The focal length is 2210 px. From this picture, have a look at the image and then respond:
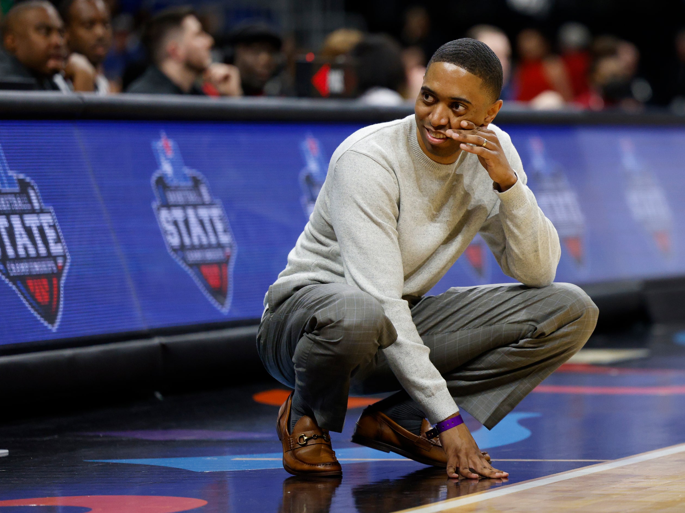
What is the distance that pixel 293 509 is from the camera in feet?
19.9

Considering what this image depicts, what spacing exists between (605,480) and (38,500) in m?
1.68

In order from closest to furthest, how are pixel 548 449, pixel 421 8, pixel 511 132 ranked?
1. pixel 548 449
2. pixel 511 132
3. pixel 421 8

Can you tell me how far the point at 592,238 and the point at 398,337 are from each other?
859 cm

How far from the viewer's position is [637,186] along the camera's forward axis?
52.9 feet

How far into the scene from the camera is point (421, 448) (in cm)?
714

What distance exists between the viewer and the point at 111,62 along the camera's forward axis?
23.8 meters

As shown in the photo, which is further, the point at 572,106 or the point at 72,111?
the point at 572,106

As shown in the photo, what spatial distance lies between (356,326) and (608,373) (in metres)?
5.77

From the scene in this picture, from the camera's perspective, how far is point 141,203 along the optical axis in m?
10.5

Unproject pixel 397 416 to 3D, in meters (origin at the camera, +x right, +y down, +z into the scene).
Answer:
(0.18, 0.53, 7.32)

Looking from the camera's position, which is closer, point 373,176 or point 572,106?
point 373,176

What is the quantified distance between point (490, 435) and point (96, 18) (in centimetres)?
616

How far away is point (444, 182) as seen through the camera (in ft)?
23.4

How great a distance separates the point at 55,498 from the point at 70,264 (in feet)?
10.7

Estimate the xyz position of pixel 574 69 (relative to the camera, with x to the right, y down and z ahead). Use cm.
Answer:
(280, -226, 2669)

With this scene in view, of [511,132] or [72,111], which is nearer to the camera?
[72,111]

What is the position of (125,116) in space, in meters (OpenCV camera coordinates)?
(-1.03, -0.67, 10.55)

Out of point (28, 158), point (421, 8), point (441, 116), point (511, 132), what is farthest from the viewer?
point (421, 8)

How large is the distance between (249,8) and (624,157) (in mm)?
10208

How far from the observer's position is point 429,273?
7.23 meters

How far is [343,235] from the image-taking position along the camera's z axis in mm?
6727

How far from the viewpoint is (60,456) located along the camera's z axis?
7.82 m
